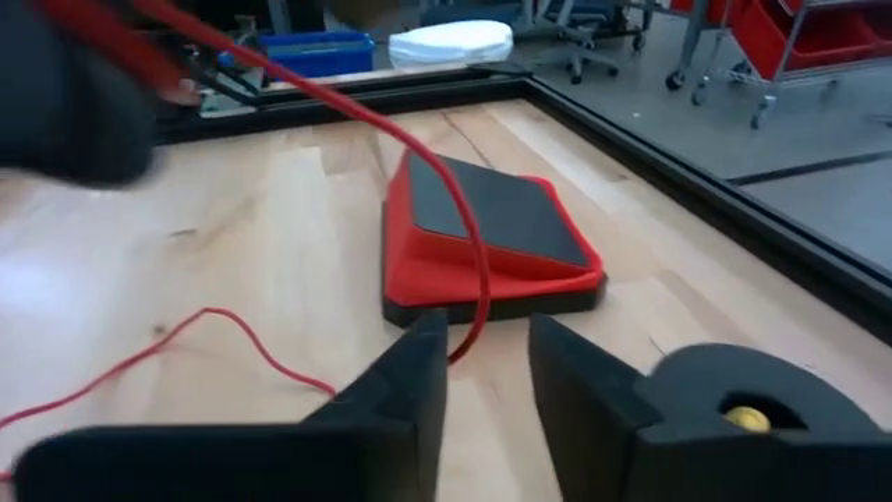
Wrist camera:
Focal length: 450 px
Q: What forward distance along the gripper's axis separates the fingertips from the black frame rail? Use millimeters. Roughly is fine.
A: Estimated 102 mm.
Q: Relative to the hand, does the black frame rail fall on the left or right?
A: Right, no doubt.
